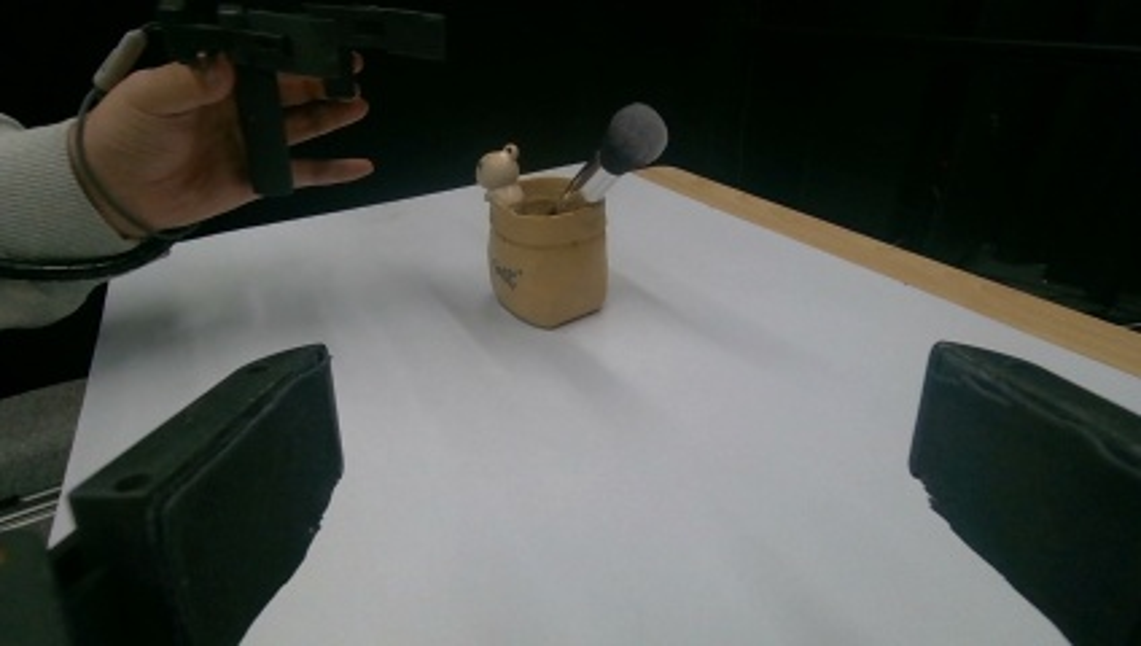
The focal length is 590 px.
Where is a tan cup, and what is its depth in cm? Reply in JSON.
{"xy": [544, 246], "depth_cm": 34.6}
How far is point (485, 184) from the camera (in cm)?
36.0
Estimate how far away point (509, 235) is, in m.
0.352
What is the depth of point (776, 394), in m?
0.312
